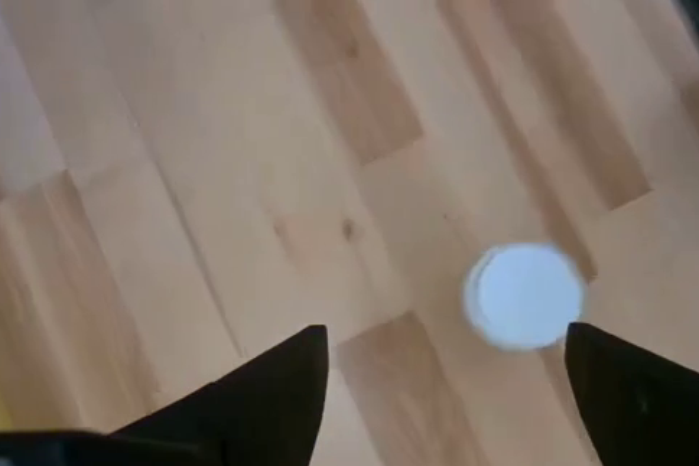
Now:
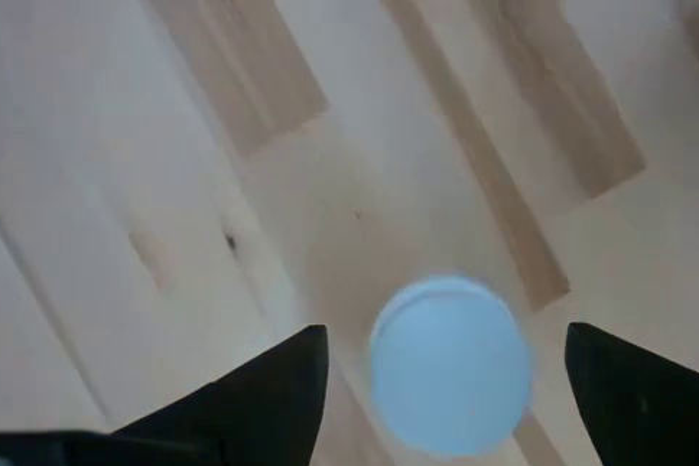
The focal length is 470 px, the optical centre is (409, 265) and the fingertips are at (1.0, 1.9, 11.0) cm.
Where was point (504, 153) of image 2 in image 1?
[550, 176]
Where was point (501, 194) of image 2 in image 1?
[548, 205]
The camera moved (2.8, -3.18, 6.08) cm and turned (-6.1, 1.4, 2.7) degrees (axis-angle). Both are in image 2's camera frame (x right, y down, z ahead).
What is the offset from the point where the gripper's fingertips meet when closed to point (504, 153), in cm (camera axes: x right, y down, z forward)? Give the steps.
Same point in image 1: (550, 176)
Lens distortion: small
Without the rotation = (550, 176) rotated by (6.1, -1.4, -2.7) degrees = (536, 117)
Shift in y = 117 - 153 = -36 px
Pixels from centre = 117 - 265 = -148 px
Depth = (focal length * move down - pixels from centre * move ahead) / shift = (470 * (-3.18) - (-148) * 6.08) / (-36) = (-1494.6 - (-899.84)) / (-36) = -594.76 / (-36) = 16.5 cm
Right of the camera = (x - centre x) * depth / focal length = (504 - 409) * 16.5 / 470 = 3.3 cm
Down from the camera = (y - centre y) * depth / focal length = (153 - 265) * 16.5 / 470 = -3.9 cm
From the fingertips = (right, down, depth) - fingertips = (3.3, -3.9, 16.5) - (1.0, 1.9, 11.0) = (2.3, -5.8, 5.5) cm
Between the fingers? no
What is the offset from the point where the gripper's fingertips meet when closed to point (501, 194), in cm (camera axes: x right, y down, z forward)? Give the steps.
Same point in image 1: (548, 205)
Lens distortion: small
Without the rotation = (548, 205) rotated by (6.1, -1.4, -2.7) degrees = (534, 147)
Shift in y = 147 - 194 = -47 px
Pixels from centre = 147 - 265 = -118 px
Depth = (focal length * move down - pixels from centre * move ahead) / shift = (470 * (-3.18) - (-118) * 6.08) / (-47) = (-1494.6 - (-717.44)) / (-47) = -777.16 / (-47) = 16.5 cm
Right of the camera = (x - centre x) * depth / focal length = (501 - 409) * 16.5 / 470 = 3.2 cm
Down from the camera = (y - centre y) * depth / focal length = (194 - 265) * 16.5 / 470 = -2.5 cm
From the fingertips = (right, down, depth) - fingertips = (3.2, -2.5, 16.5) - (1.0, 1.9, 11.0) = (2.2, -4.4, 5.5) cm
Between the fingers? no
